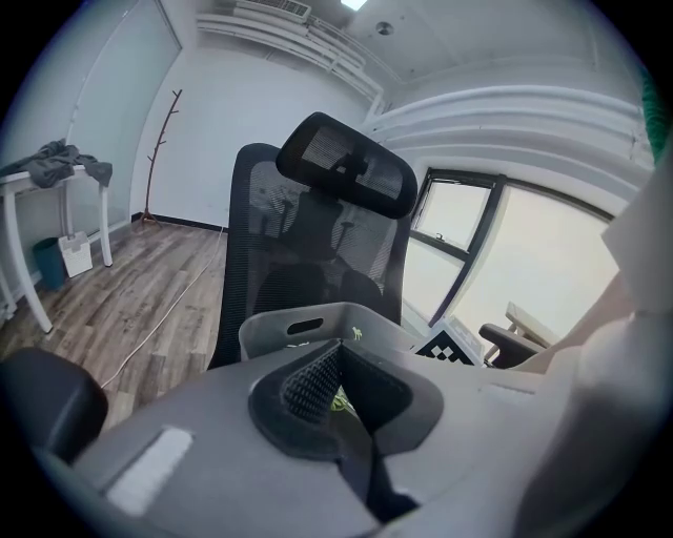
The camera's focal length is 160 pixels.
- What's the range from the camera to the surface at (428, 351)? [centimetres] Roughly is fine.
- 15 centimetres.
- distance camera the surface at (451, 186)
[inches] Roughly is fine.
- 59 inches.
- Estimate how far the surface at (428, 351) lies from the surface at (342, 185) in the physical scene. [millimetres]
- 360 millimetres.
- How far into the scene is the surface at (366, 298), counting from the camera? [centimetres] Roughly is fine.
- 39 centimetres.
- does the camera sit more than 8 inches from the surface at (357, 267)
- Yep.
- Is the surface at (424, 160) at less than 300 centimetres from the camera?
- Yep.
